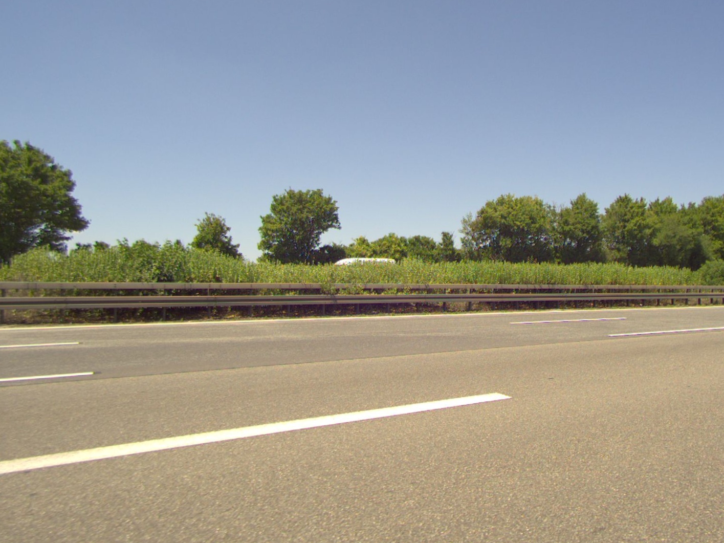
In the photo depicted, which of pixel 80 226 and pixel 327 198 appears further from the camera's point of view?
pixel 327 198

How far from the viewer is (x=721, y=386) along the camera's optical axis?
676cm

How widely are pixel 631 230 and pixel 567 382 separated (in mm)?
63017

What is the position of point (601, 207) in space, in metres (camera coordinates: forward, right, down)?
(66.40, 32.56, -8.34)

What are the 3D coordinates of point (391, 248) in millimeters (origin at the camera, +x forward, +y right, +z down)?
(46189, 2760, -2011)

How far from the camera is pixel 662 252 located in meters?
65.9

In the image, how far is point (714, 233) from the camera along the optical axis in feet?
234

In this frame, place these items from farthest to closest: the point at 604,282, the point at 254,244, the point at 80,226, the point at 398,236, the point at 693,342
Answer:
the point at 398,236 > the point at 254,244 > the point at 80,226 > the point at 604,282 > the point at 693,342

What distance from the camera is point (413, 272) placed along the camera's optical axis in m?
20.3

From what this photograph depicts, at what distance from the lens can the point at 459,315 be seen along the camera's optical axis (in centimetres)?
1771

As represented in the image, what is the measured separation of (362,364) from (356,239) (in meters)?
37.4

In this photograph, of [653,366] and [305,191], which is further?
[305,191]

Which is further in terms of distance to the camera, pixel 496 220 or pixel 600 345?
pixel 496 220

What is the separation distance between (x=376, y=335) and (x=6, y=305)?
9.92 meters

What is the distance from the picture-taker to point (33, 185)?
31.9 meters

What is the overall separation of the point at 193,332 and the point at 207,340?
1.76 metres

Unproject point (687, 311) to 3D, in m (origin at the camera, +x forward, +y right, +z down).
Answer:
(20.71, 13.91, 1.63)

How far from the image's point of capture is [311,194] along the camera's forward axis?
136 ft

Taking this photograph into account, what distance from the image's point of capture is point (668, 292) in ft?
89.9

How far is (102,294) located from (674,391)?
15010 mm

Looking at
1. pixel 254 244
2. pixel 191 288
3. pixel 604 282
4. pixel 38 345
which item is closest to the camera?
pixel 38 345

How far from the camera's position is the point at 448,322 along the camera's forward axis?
15140 millimetres

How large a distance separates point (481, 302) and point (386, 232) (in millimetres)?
25106
